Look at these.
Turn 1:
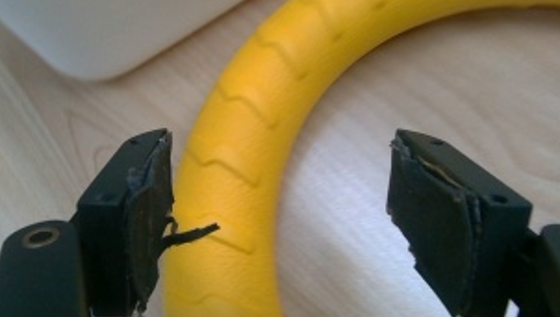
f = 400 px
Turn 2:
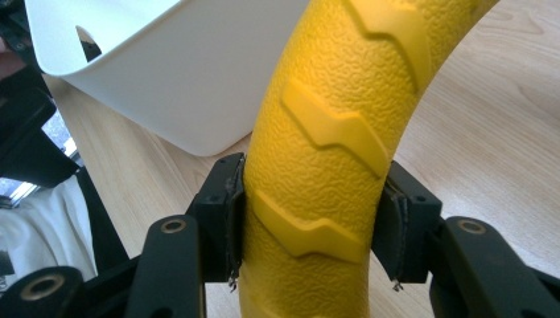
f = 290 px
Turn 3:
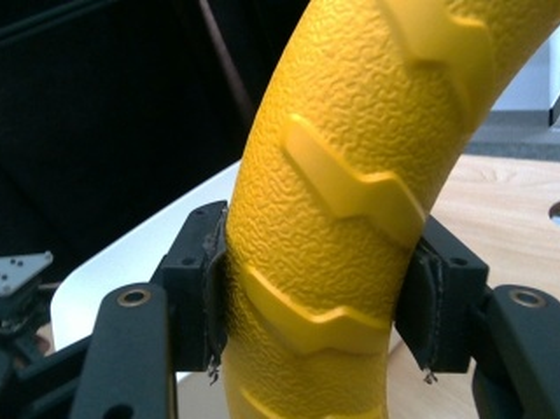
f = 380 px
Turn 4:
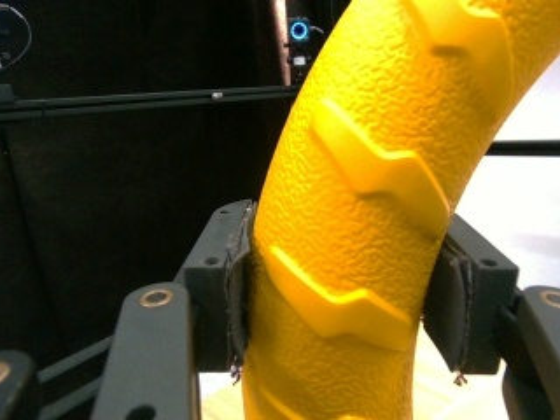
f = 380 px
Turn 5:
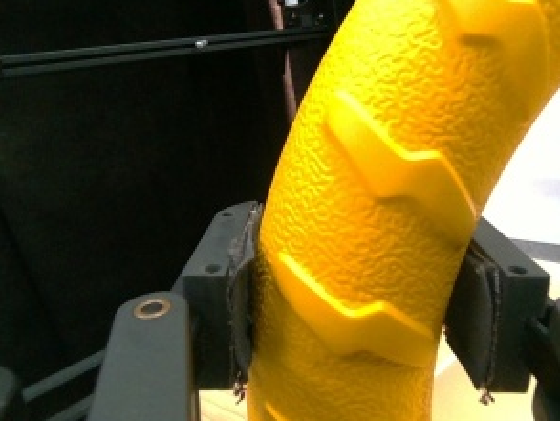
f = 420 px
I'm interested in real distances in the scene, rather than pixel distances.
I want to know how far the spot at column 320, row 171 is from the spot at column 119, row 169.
1116 millimetres
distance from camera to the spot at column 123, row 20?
1046 millimetres
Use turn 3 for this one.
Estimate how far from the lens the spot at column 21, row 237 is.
1191 millimetres
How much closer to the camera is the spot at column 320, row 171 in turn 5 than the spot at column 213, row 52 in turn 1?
140 millimetres
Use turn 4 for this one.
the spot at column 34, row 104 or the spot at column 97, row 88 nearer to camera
The spot at column 34, row 104
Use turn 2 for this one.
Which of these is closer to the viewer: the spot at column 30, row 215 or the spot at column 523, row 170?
The spot at column 523, row 170
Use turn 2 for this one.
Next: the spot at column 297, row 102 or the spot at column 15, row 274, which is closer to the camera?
The spot at column 297, row 102
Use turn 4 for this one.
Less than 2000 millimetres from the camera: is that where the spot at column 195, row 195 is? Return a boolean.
True
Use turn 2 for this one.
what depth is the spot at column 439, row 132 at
222 millimetres
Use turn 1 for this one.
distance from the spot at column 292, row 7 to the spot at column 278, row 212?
86 millimetres
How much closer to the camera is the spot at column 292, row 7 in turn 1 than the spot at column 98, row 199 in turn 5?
917 millimetres
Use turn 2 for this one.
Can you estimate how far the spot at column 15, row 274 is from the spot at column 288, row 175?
436 millimetres
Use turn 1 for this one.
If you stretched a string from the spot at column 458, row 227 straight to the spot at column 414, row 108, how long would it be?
122 millimetres
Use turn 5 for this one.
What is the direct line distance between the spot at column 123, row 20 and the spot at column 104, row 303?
719 millimetres
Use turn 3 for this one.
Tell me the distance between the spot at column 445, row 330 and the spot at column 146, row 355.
53 millimetres
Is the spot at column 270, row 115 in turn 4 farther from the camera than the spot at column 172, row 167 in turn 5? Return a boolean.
True
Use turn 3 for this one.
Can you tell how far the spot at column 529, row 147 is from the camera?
1507 millimetres
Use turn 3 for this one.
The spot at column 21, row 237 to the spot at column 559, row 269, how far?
1368 millimetres
